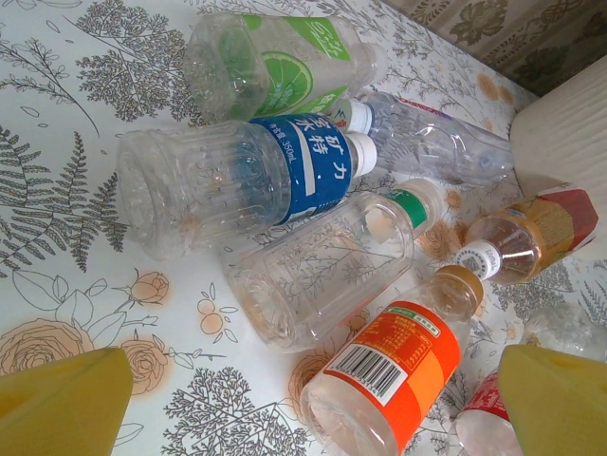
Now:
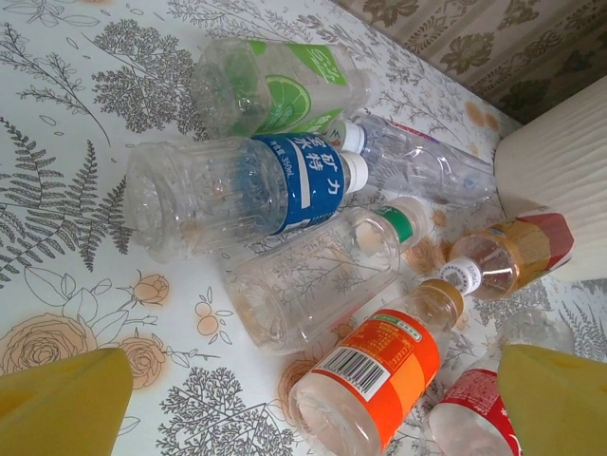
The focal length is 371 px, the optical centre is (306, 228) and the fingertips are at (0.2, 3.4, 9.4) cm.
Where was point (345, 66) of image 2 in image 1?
[349, 39]
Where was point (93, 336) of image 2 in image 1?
[89, 341]
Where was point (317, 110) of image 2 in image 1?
[319, 89]
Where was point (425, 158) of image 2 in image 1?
[437, 136]
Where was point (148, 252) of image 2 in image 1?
[143, 249]
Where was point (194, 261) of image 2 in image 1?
[194, 256]
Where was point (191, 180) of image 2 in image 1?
[183, 170]
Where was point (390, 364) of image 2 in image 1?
[407, 363]
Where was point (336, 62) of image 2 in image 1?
[338, 35]
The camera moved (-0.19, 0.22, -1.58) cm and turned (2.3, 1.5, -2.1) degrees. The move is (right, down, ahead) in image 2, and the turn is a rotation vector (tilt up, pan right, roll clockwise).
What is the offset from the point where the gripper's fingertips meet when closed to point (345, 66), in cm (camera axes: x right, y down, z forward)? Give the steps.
Same point in image 1: (349, 39)
Lens distortion: small
Corrected for the turn = (349, 39) rotated by (-2.3, -1.5, 2.1) degrees = (345, 59)
Parallax in y = 59 − 66 = -7 px, too small to triangulate
Depth by eye ≈ 28.2 cm
Right of the camera = (x − centre x) × depth ÷ focal length = (345 − 306) × 28.2 ÷ 371 = 3.0 cm
Down from the camera = (y − centre y) × depth ÷ focal length = (66 − 228) × 28.2 ÷ 371 = -12.3 cm
Offset = (right, down, depth) − fingertips = (3.0, -12.3, 28.2) − (0.2, 3.4, 9.4) = (2.8, -15.7, 18.8) cm
If I closed now, would that point be between the fingertips? no
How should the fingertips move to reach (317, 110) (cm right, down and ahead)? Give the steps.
Same point in image 1: (319, 89)
Lens distortion: small
Corrected for the turn = (319, 89) rotated by (-2.3, -1.5, 2.1) degrees = (314, 106)
Parallax in y = 106 − 110 = -4 px, too small to triangulate
Depth by eye ≈ 26.6 cm
Right of the camera = (x − centre x) × depth ÷ focal length = (317 − 306) × 26.6 ÷ 371 = 0.8 cm
Down from the camera = (y − centre y) × depth ÷ focal length = (110 − 228) × 26.6 ÷ 371 = -8.5 cm
Offset = (right, down, depth) − fingertips = (0.8, -8.5, 26.6) − (0.2, 3.4, 9.4) = (0.6, -11.9, 17.2) cm
If I closed now, would that point be between the fingertips? no
